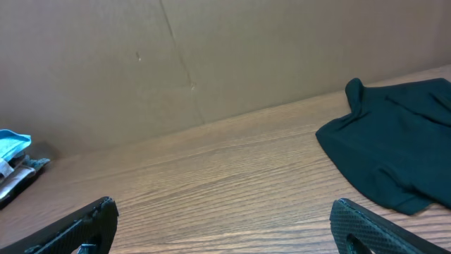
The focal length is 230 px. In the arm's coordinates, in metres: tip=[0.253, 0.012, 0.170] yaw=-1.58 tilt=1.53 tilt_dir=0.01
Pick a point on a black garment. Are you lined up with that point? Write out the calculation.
Black garment: pixel (385, 144)
Spot straight below the gripper: below the image
Error right in the image ≈ 0.210 m
Error up in the image ≈ 0.237 m
Image right, in the arm's axes = (cos(yaw), sin(yaw)) = (cos(-1.58), sin(-1.58)) = (-0.009, -1.000)
Image up, in the arm's axes = (-sin(yaw), cos(yaw)) = (1.000, -0.009)
Move = error right × image right + error up × image up = 0.210 × (-0.009, -1.000) + 0.237 × (1.000, -0.009) = (0.235, -0.212) m
New position = tip + move = (0.253, 0.012) + (0.235, -0.212) = (0.488, -0.200) m
Length of the move = √(0.235² + (-0.212)²) = 0.316 m
Lined up (within 0.02 m)? 0.316 ≥ 0.02, so no
